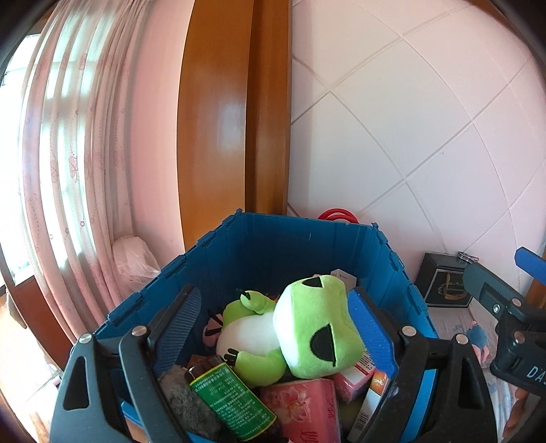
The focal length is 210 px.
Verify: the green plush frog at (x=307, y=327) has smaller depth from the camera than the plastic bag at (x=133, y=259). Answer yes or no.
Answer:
yes
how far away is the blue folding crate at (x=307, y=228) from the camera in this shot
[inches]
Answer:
22.2 inches
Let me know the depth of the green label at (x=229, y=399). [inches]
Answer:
5.9 inches
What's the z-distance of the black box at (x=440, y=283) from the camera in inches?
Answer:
21.3 inches
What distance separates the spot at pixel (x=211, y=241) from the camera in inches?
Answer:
16.0 inches
